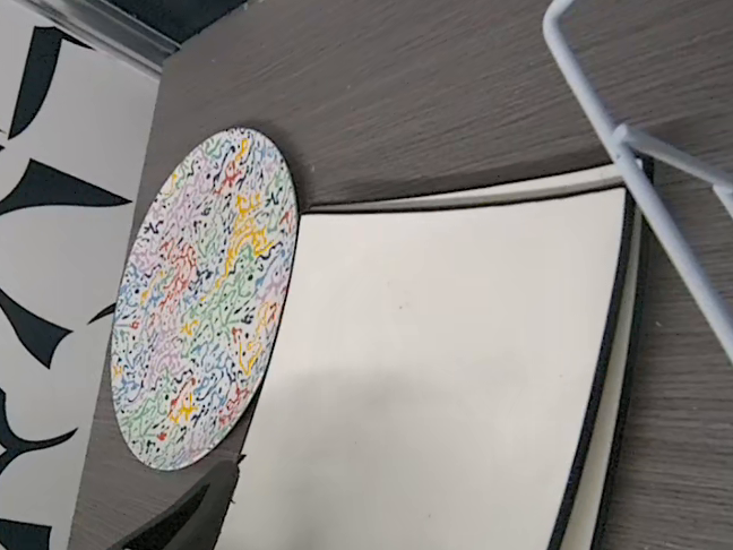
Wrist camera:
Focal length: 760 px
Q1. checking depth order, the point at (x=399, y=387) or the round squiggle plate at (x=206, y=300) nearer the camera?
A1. The point at (x=399, y=387).

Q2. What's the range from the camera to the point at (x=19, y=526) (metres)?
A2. Approx. 0.682 metres.

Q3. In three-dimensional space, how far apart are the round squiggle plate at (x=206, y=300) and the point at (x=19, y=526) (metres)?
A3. Approx. 0.316 metres.

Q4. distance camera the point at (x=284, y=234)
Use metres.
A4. Approx. 0.528 metres.

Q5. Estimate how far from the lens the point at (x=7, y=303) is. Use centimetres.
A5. Approx. 69.7 centimetres.

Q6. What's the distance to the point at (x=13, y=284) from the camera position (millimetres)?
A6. Approx. 703 millimetres.

